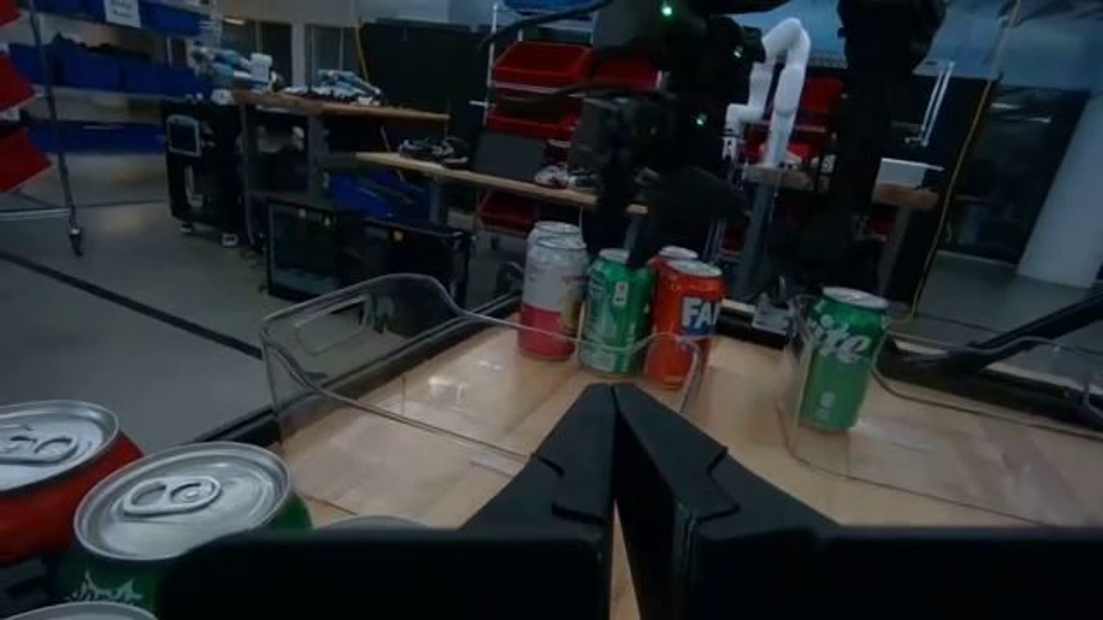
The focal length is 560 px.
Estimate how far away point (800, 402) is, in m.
0.52
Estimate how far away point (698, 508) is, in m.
0.06
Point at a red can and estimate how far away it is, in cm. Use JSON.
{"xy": [66, 446], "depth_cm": 18.1}
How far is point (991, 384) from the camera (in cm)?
63.5
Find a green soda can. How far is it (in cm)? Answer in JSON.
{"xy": [617, 290], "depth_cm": 53.4}
